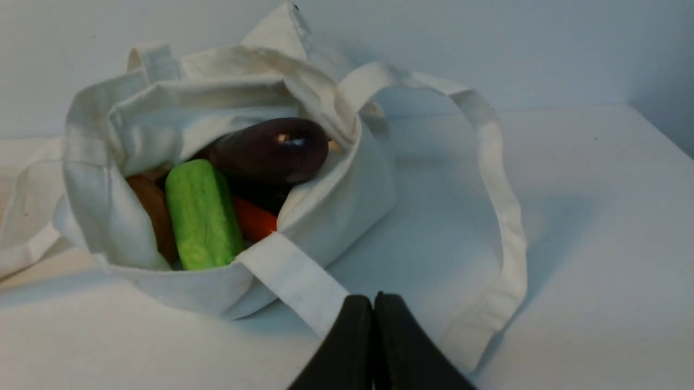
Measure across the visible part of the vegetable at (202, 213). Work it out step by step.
True size ≈ 4.1 cm
Endpoints: (173, 222), (232, 206)
Apparent size = √((232 − 173)² + (222 − 206)²) = 61 px
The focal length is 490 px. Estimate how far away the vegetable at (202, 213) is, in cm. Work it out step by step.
Depth = focal length × true size ÷ apparent size = 490 × 4.1 ÷ 61 = 32.9 cm
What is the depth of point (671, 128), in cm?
57.5
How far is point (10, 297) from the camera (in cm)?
37.1
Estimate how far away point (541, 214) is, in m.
0.40
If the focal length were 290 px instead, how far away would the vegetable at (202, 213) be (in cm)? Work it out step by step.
Depth = focal length × true size ÷ apparent size = 290 × 4.1 ÷ 61 = 19.5 cm
